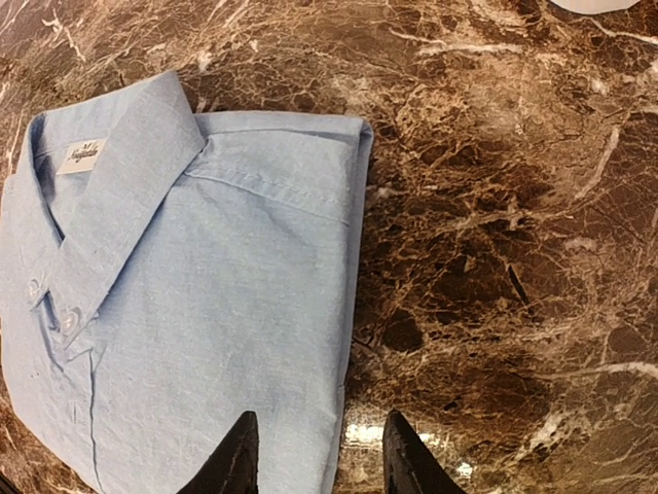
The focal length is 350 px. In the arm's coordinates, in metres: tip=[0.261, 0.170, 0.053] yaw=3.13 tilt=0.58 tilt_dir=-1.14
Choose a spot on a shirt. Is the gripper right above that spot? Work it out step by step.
Shirt: at (179, 275)
Going straight down, the gripper lands at: (348, 385)
Error right in the image ≈ -0.075 m
Error up in the image ≈ 0.043 m
Image right, in the arm's axes = (cos(yaw), sin(yaw)) = (cos(3.13), sin(3.13)) = (-1.000, 0.012)
Image up, in the arm's axes = (-sin(yaw), cos(yaw)) = (-0.012, -1.000)
Move = error right × image right + error up × image up = -0.075 × (-1.000, 0.012) + 0.043 × (-0.012, -1.000) = (0.074, -0.044) m
New position = tip + move = (0.261, 0.170) + (0.074, -0.044) = (0.335, 0.126) m
Length of the move = √(0.074² + (-0.044)²) = 0.086 m
Lined up (within 0.02 m)? 0.086 ≥ 0.02, so no
